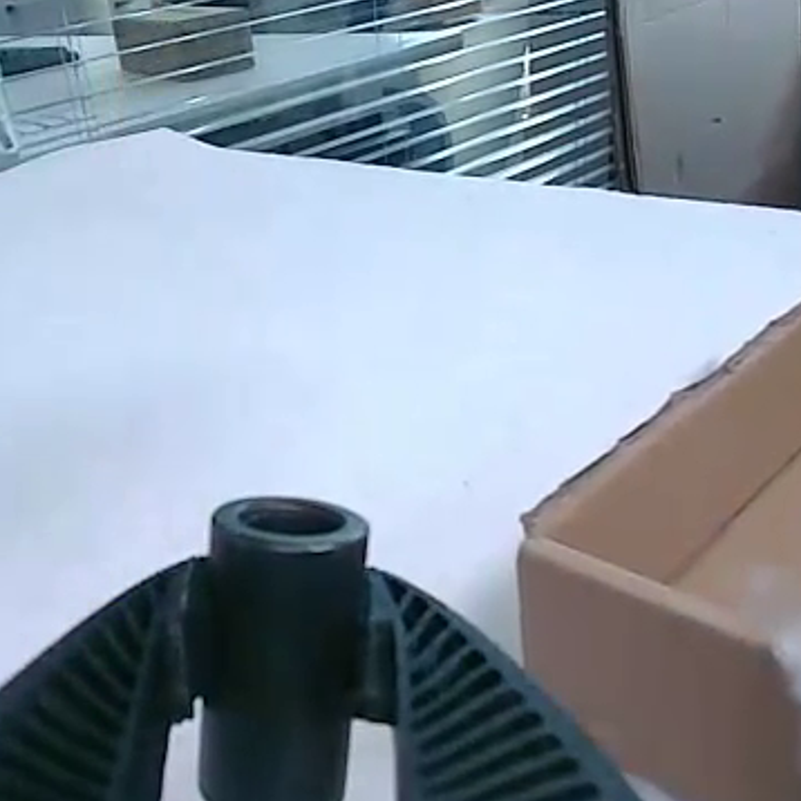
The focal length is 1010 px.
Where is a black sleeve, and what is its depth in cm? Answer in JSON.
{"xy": [280, 701], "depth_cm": 11.3}
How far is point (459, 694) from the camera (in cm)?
10.0
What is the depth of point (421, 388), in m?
0.316
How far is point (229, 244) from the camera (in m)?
0.468
